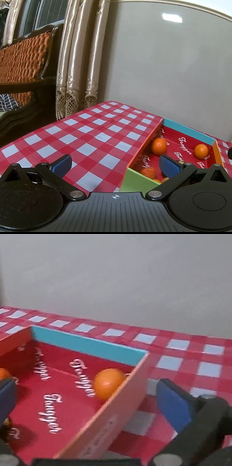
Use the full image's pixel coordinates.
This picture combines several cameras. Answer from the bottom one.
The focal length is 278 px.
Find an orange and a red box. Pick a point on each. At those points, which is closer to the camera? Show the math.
Orange: at (110, 383), depth ≈ 26.0 cm
Red box: at (119, 401), depth ≈ 21.9 cm
Compare the depths: 21.9 < 26.0
Closer: red box
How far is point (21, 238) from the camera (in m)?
0.601
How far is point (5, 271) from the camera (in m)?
0.660
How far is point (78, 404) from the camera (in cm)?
28.4
